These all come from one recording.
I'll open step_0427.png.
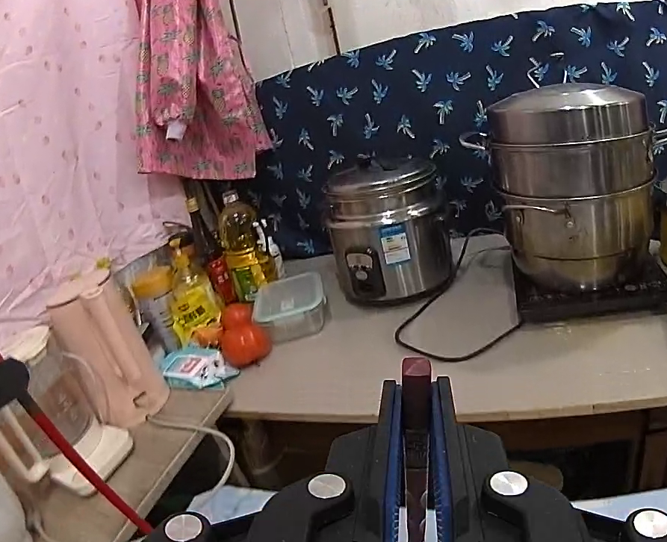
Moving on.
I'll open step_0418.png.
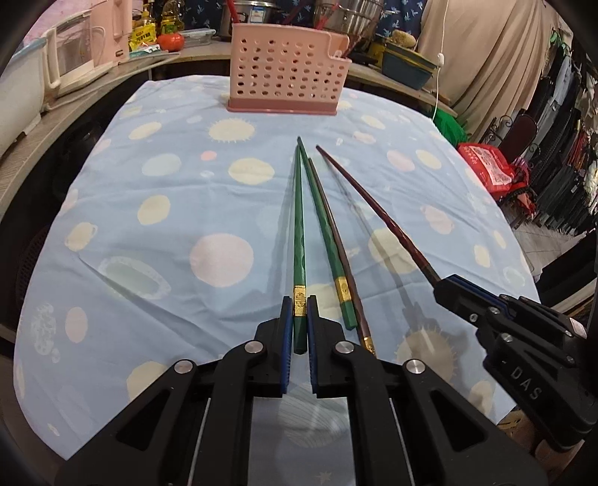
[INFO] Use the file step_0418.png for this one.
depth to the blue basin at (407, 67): 0.578 m
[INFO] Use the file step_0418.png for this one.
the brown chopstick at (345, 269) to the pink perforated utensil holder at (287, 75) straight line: 0.289 m
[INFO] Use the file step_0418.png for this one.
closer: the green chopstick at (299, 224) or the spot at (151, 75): the green chopstick at (299, 224)
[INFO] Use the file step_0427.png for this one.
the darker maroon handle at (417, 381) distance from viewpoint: 0.112 m
